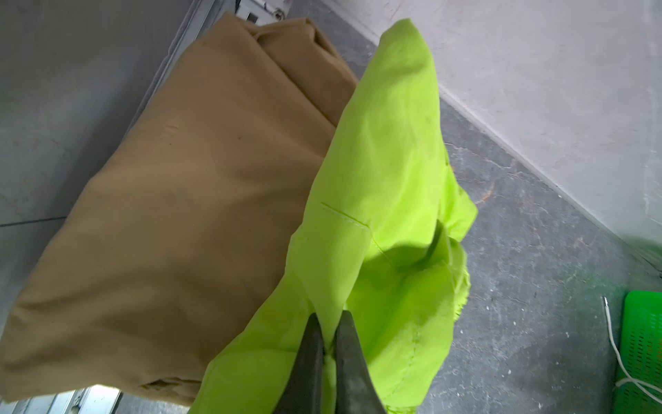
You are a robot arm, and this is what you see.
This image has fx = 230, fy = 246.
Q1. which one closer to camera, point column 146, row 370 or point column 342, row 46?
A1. point column 146, row 370

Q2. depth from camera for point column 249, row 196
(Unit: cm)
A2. 17.1

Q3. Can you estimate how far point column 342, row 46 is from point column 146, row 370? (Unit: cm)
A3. 30.5

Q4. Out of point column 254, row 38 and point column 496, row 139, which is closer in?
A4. point column 254, row 38

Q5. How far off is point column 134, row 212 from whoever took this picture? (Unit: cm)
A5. 15.4

